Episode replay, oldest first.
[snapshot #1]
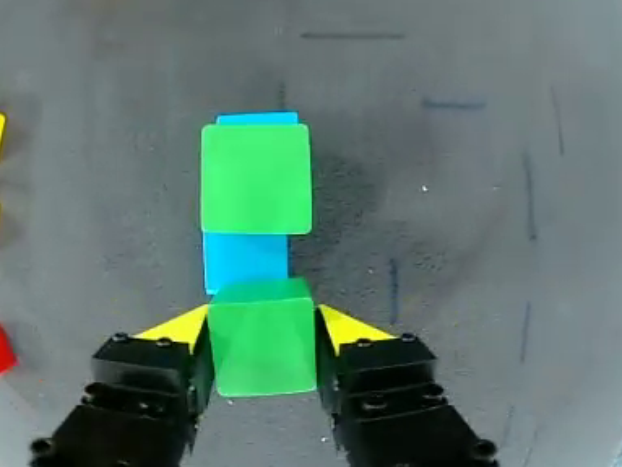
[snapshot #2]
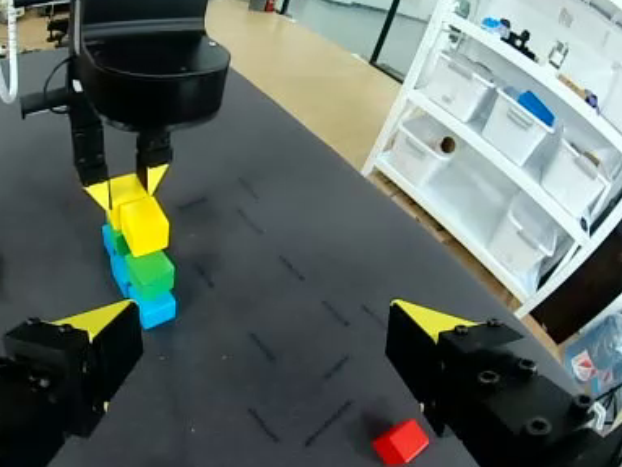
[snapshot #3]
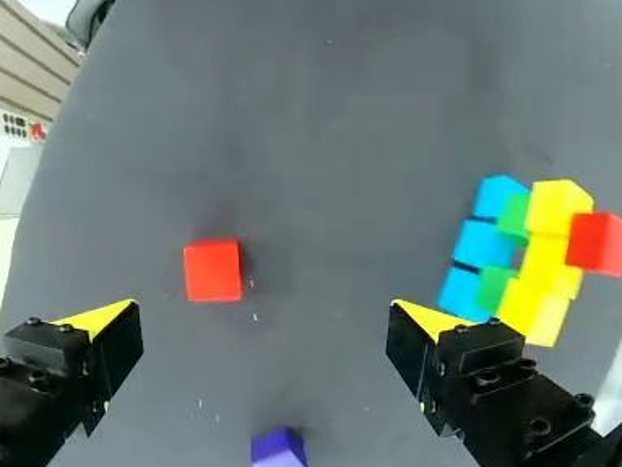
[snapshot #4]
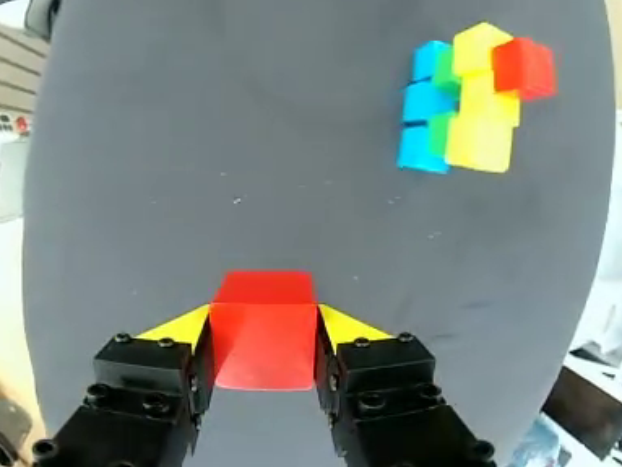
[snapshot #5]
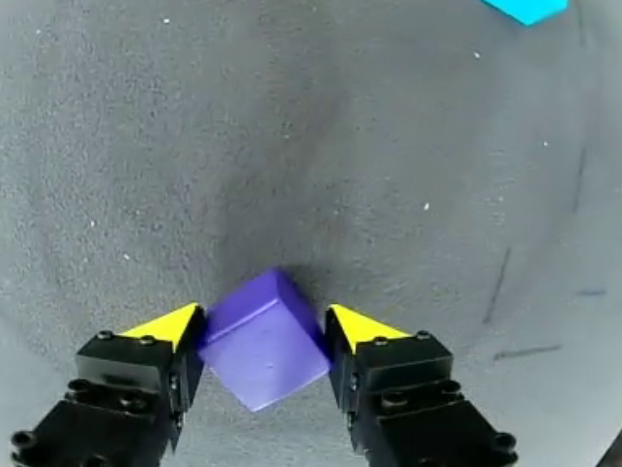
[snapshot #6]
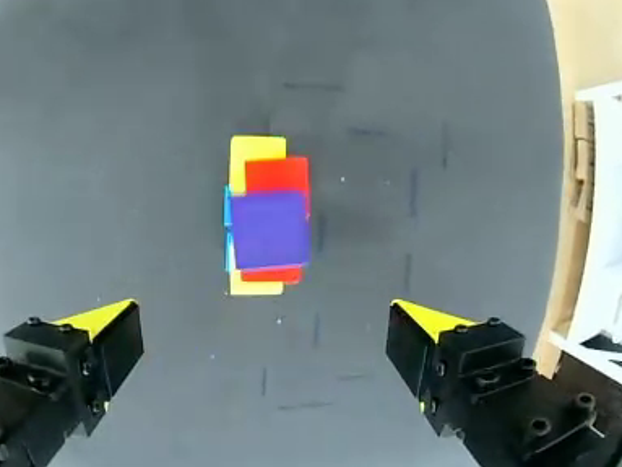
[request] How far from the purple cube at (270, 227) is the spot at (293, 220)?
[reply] roughly 1.1 cm
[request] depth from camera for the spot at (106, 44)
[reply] roughly 23.1 cm
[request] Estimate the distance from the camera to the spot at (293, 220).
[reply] roughly 15.8 cm
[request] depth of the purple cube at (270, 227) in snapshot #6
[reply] roughly 15.6 cm
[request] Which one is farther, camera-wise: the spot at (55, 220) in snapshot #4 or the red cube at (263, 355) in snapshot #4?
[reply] the spot at (55, 220) in snapshot #4
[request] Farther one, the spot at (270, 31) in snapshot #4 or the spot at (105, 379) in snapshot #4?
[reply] the spot at (270, 31) in snapshot #4
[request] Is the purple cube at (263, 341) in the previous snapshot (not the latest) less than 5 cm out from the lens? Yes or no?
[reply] no
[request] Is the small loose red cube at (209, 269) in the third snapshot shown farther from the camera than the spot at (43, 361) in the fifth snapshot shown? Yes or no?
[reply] yes
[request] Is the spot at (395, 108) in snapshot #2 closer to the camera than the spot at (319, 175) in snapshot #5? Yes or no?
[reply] no
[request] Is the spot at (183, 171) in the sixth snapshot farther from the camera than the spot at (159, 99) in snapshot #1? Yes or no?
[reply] yes
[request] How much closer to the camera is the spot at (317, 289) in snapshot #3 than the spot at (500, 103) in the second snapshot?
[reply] 95.9 cm
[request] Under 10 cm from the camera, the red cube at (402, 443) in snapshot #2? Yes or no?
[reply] no
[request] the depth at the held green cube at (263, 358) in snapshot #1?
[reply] roughly 8.9 cm
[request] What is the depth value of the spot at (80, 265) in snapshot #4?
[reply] roughly 23.4 cm
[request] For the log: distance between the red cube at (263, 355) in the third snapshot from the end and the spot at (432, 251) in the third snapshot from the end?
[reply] roughly 22.8 cm
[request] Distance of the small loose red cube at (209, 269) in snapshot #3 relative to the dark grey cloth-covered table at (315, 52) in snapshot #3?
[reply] roughly 15.5 cm
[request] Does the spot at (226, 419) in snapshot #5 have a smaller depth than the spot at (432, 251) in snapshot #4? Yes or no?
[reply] yes
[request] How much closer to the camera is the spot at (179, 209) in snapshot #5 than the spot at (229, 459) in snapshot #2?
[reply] 10.6 cm
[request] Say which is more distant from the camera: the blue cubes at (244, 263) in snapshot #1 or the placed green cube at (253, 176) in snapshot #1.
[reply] the blue cubes
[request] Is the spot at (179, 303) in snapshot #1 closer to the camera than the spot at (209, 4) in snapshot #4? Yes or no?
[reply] yes
